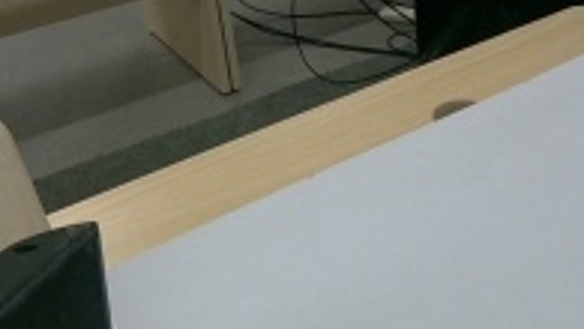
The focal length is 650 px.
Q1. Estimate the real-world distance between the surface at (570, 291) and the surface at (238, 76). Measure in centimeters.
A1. 158.1 cm

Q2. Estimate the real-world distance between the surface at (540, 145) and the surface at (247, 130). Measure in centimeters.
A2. 130.8 cm

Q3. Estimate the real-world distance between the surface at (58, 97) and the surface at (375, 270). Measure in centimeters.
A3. 175.7 cm

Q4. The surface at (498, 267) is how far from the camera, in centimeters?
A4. Maybe 34.9 cm.

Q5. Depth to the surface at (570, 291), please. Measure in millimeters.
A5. Around 329 mm.

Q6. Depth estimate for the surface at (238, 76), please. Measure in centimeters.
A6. That's 185.2 cm.

